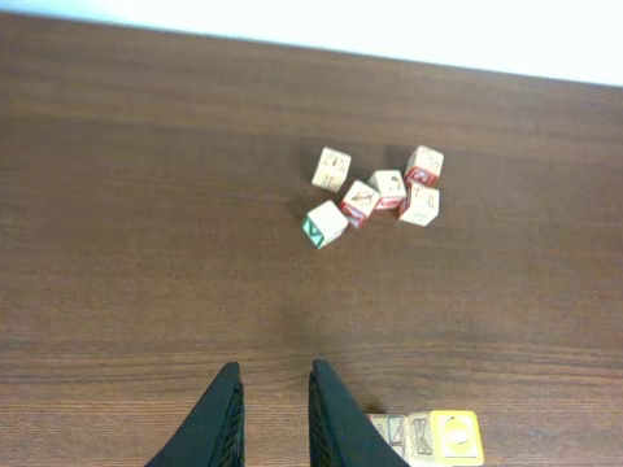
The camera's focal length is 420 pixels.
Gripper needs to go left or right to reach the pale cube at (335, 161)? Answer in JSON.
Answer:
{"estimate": "right"}
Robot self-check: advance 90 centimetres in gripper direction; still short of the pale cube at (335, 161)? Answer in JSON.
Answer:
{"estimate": false}
